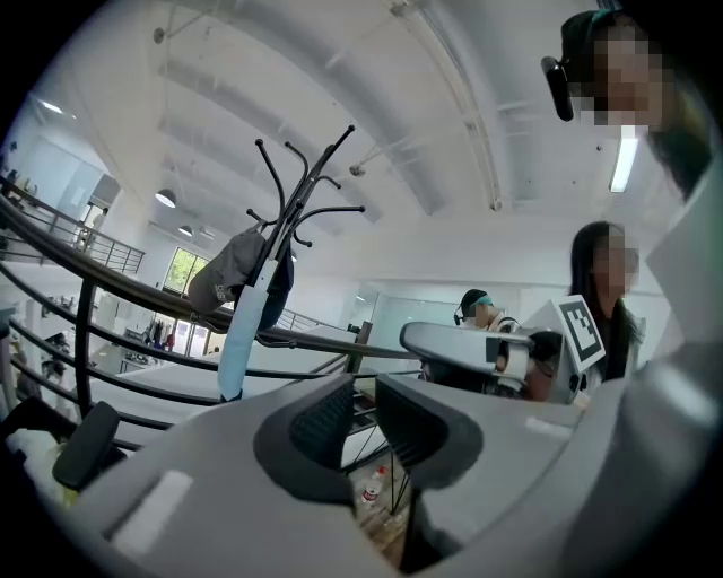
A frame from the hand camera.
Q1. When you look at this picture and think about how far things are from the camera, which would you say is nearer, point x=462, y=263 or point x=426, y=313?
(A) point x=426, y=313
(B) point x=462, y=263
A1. (B) point x=462, y=263

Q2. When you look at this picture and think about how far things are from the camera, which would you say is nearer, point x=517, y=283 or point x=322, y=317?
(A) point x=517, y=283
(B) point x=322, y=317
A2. (A) point x=517, y=283

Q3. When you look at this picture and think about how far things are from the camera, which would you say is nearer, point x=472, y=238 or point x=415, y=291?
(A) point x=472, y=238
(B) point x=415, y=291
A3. (A) point x=472, y=238

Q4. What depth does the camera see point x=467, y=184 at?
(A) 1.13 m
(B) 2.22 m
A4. (B) 2.22 m

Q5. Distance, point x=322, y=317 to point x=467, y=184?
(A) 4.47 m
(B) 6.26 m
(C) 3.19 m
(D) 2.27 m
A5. (A) 4.47 m

